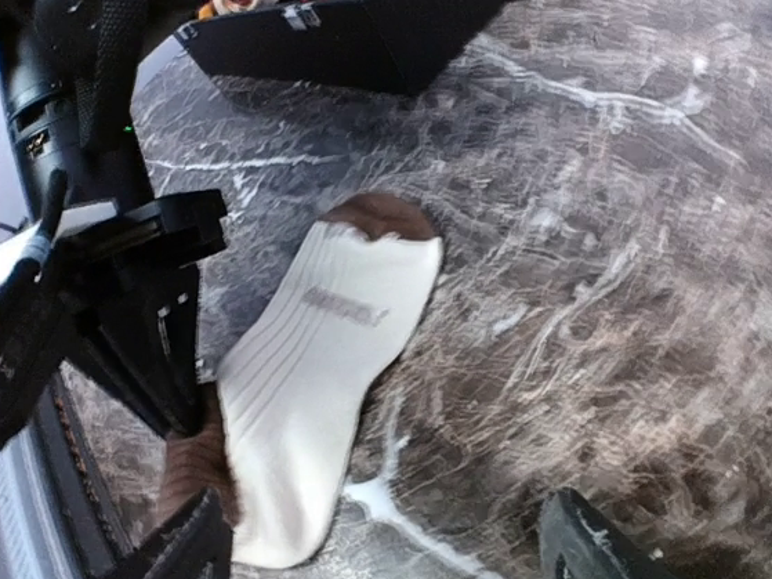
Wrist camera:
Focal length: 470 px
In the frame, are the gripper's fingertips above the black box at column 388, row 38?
no
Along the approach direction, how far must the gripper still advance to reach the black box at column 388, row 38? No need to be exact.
22cm
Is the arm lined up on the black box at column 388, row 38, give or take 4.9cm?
no
